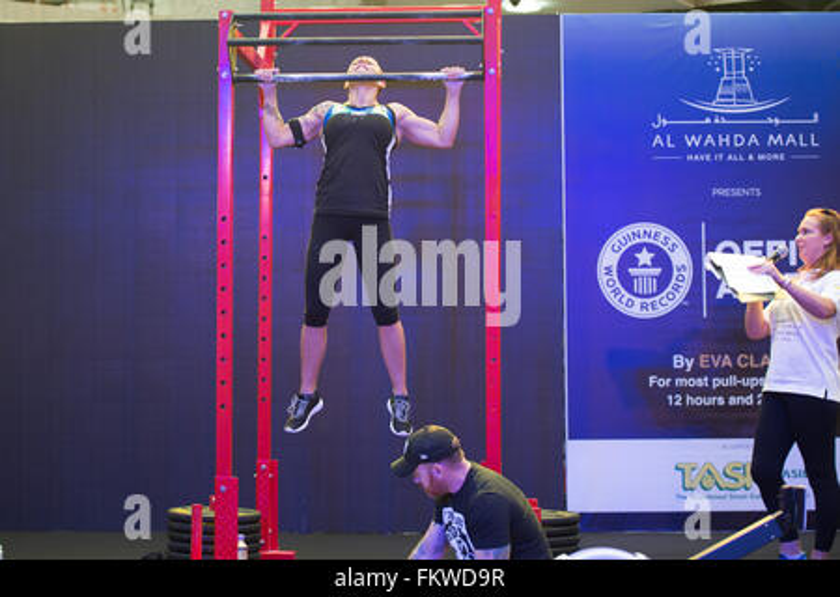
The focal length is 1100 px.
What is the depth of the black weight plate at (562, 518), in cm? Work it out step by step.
Endpoints: (540, 517), (579, 517)
Real size ≈ 17.8 cm
Size in the image = 579 - 540 = 39 px
Distance from the camera = focal length * real size / size in the image = 1100 * 17.8 / 39 = 502.1 cm
